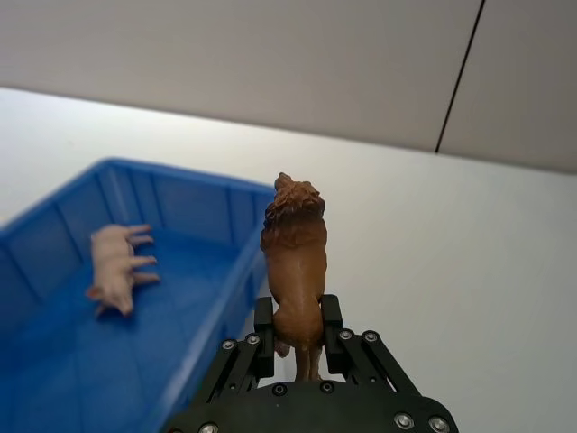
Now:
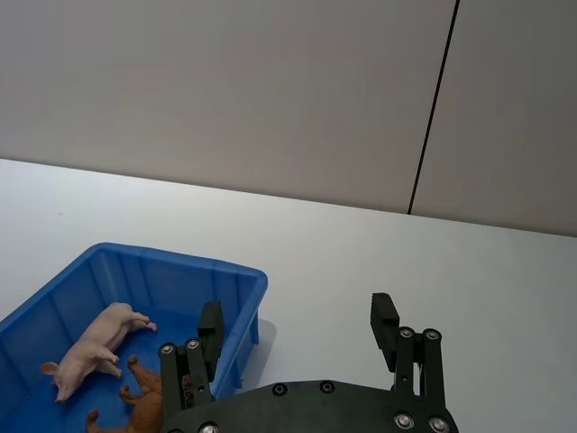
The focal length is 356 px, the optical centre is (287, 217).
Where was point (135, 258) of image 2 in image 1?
[146, 174]
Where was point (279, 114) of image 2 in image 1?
[301, 36]
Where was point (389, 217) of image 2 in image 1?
[415, 155]
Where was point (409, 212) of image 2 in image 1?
[437, 150]
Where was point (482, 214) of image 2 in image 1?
[517, 153]
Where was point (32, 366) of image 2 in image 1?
[41, 276]
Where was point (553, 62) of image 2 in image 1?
out of view
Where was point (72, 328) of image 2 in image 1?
[81, 245]
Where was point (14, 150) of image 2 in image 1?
[22, 79]
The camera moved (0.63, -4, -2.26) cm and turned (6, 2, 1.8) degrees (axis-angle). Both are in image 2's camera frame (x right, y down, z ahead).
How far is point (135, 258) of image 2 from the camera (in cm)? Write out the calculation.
In image 1: (146, 174)
Lens distortion: small
With the camera's turn undone = (146, 174) rotated by (-6, -2, -1.8) degrees = (132, 216)
Shift in y = 216 - 258 = -42 px
Pixels from centre = 216 - 217 = -1 px
Depth = (focal length * move down - pixels from centre * move ahead) / shift = (356 * (-4) - (-1) * (-2.26)) / (-42) = (-1424 - 2.26) / (-42) = -1426.26 / (-42) = 34.0 cm
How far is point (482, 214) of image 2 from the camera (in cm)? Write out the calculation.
In image 1: (517, 153)
Lens distortion: small
With the camera's turn undone = (517, 153) rotated by (-6, -2, -1.8) degrees = (495, 185)
Shift in y = 185 - 214 = -29 px
Pixels from centre = 185 - 217 = -32 px
Depth = (focal length * move down - pixels from centre * move ahead) / shift = (356 * (-4) - (-32) * (-2.26)) / (-29) = (-1424 - 72.32) / (-29) = -1496.32 / (-29) = 51.6 cm
